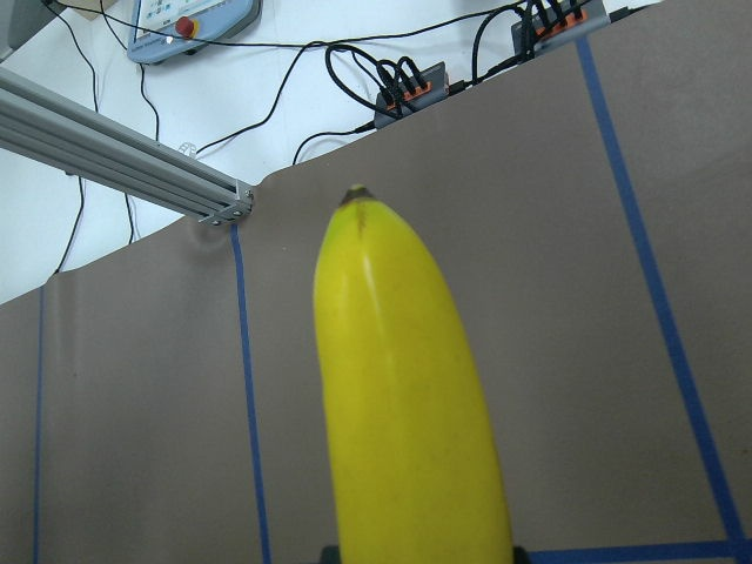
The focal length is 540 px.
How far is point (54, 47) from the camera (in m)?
1.174
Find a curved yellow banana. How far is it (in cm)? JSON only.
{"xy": [418, 490], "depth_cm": 11.9}
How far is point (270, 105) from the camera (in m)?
0.795
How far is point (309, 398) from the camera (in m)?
0.533
